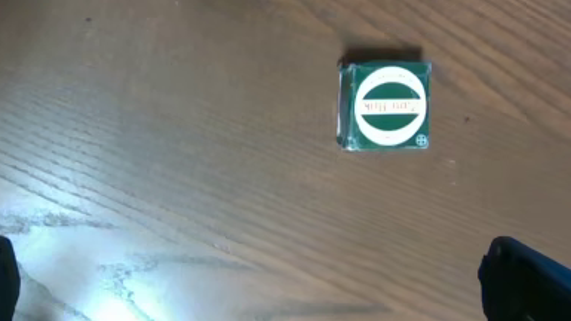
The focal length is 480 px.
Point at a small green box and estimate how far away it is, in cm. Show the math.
Pixel: (384, 86)
Endpoints: (339, 105), (429, 107)
Size in pixels = sqrt((429 - 339)^2 + (107 - 105)^2) = 90 px
Real size ≈ 6.7 cm
Distance = focal length * real size / size in pixels = 480 * 6.7 / 90 = 35.7 cm
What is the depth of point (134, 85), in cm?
33.7
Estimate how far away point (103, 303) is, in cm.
34.3
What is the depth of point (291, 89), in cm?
35.7
